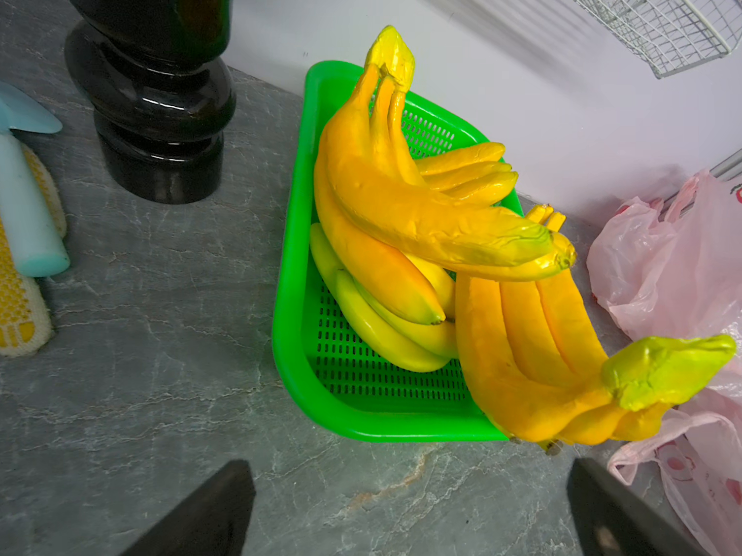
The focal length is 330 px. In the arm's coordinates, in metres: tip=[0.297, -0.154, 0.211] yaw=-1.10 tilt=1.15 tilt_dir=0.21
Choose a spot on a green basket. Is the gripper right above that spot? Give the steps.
Green basket: at (357, 376)
Where the gripper would land: (268, 515)
Offset right in the picture ~ 0.056 m
Offset up in the picture ~ 0.103 m
Picture right, in the arm's axes = (cos(yaw), sin(yaw)) = (cos(-1.10), sin(-1.10)) = (0.454, -0.891)
Picture up, in the arm's axes = (-sin(yaw), cos(yaw)) = (0.891, 0.454)
Move = offset right * picture right + offset up * picture up = 0.056 * (0.454, -0.891) + 0.103 * (0.891, 0.454) = (0.117, -0.003) m
Target = tip + move = (0.297, -0.154) + (0.117, -0.003) = (0.414, -0.157) m
Length of the move = sqrt(0.117**2 + (-0.003)**2) = 0.117 m
Lined up (within 0.02 m)? 0.117 >= 0.02, so no
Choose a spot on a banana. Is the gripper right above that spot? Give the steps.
Banana: at (400, 351)
Where the gripper would land: (268, 515)
Offset right in the picture ~ 0.074 m
Offset up in the picture ~ 0.109 m
Picture right, in the arm's axes = (cos(yaw), sin(yaw)) = (cos(-1.10), sin(-1.10)) = (0.454, -0.891)
Picture up, in the arm's axes = (-sin(yaw), cos(yaw)) = (0.891, 0.454)
Move = offset right * picture right + offset up * picture up = 0.074 * (0.454, -0.891) + 0.109 * (0.891, 0.454) = (0.131, -0.016) m
Target = tip + move = (0.297, -0.154) + (0.131, -0.016) = (0.428, -0.170) m
Length of the move = sqrt(0.131**2 + (-0.016)**2) = 0.132 m
Lined up (within 0.02 m)? 0.132 >= 0.02, so no
